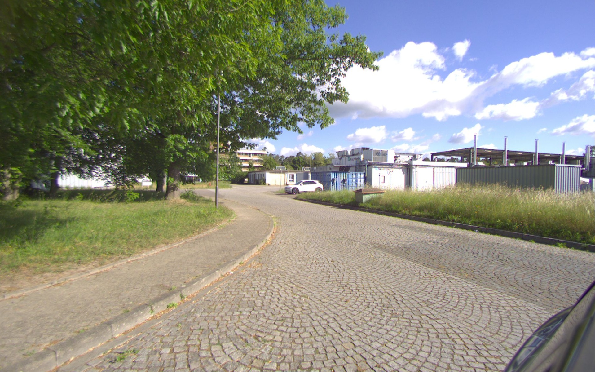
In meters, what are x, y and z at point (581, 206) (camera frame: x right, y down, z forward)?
(8.84, 0.72, 9.43)

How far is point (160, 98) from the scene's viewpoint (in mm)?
5040

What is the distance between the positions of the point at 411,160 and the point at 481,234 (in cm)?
3315

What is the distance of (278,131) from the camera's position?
19125 millimetres

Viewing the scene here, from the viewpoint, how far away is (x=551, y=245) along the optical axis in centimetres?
796

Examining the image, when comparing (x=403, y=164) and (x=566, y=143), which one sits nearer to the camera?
(x=403, y=164)

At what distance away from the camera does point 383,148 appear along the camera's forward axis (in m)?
39.6

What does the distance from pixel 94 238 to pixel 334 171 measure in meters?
32.4

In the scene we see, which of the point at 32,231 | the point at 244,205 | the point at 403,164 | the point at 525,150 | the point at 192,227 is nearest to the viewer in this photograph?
the point at 32,231

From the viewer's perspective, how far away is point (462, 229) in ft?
33.1

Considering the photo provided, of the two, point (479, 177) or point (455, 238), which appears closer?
point (455, 238)

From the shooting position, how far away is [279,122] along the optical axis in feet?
60.5

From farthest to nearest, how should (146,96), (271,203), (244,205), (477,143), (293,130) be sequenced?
(477,143)
(271,203)
(293,130)
(244,205)
(146,96)

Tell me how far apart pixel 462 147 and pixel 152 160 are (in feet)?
166

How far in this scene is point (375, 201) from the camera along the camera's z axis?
703 inches

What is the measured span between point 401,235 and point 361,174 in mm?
30486

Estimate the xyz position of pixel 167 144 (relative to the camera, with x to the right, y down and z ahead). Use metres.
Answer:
(-5.93, -1.72, 14.44)

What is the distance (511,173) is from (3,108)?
71.0 ft

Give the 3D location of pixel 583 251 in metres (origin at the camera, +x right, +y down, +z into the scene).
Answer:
(6.79, 1.56, 7.21)

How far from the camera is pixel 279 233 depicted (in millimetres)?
9059

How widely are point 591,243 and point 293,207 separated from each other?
12528 millimetres

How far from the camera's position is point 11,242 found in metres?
4.93

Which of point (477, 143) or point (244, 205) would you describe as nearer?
point (244, 205)
